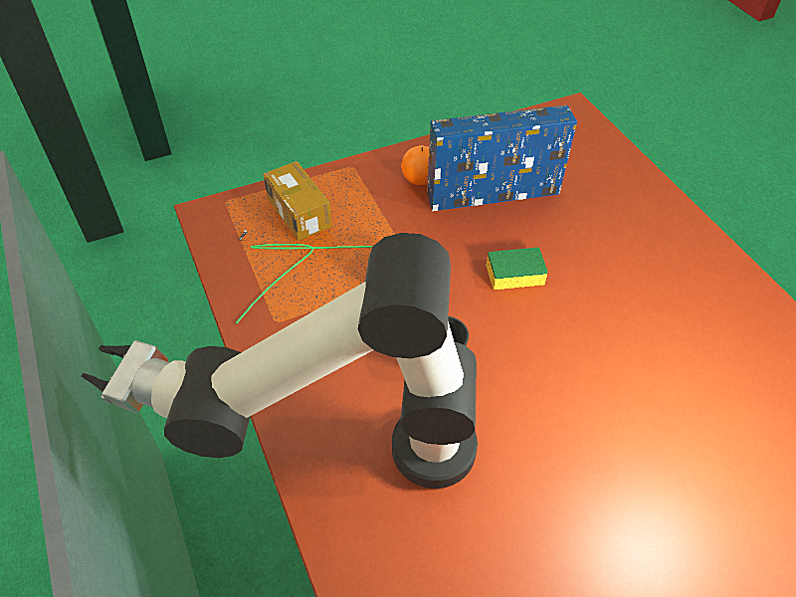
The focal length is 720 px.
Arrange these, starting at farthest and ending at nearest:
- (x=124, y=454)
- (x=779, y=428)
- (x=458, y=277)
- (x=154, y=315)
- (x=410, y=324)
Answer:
(x=154, y=315), (x=124, y=454), (x=458, y=277), (x=779, y=428), (x=410, y=324)

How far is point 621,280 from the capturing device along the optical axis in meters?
1.345

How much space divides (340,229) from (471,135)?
1.027 ft

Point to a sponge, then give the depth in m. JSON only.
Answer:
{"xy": [516, 268], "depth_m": 1.311}

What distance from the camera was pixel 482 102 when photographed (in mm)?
3221

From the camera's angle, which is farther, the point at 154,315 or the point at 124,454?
the point at 154,315

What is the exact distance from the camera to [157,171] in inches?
114.27

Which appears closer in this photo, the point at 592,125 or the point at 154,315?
the point at 592,125

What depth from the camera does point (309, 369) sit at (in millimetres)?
847

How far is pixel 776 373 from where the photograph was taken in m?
1.214

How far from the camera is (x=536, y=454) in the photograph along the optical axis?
1114 millimetres

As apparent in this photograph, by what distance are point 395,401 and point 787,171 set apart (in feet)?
8.163

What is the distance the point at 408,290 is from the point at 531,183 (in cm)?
76.0

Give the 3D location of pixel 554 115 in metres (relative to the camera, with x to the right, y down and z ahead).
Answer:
(0.298, -0.347, 1.360)

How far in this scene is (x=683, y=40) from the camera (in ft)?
11.714

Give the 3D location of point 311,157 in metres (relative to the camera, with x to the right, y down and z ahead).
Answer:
(-0.357, -0.584, 2.968)

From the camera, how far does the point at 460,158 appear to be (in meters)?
1.363

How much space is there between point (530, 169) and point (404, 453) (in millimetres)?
651
